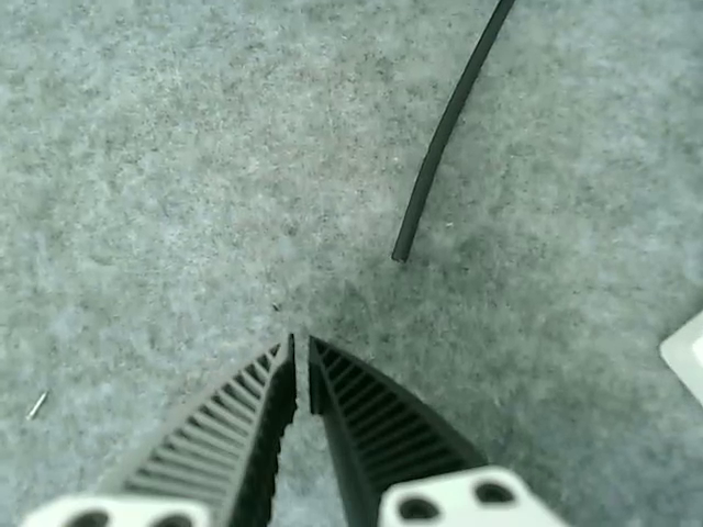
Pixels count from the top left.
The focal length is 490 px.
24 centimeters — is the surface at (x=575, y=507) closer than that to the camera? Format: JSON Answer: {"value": true}
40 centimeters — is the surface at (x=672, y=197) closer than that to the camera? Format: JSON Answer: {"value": true}
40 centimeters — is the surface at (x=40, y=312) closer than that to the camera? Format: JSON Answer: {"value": true}
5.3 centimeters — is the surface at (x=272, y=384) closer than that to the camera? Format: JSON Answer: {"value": false}
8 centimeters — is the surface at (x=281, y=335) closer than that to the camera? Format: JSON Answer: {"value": false}
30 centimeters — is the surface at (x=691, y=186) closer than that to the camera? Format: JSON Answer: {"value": true}
